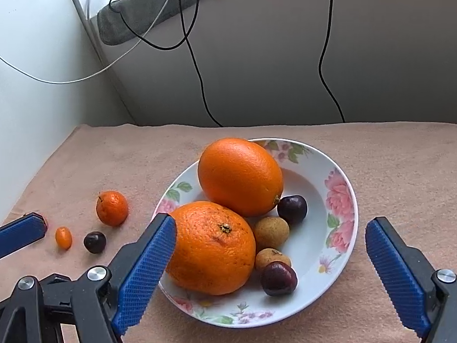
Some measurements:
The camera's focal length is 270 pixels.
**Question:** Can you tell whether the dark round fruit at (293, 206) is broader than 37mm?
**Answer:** no

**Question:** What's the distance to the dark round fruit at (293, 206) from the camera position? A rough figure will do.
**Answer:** 220mm

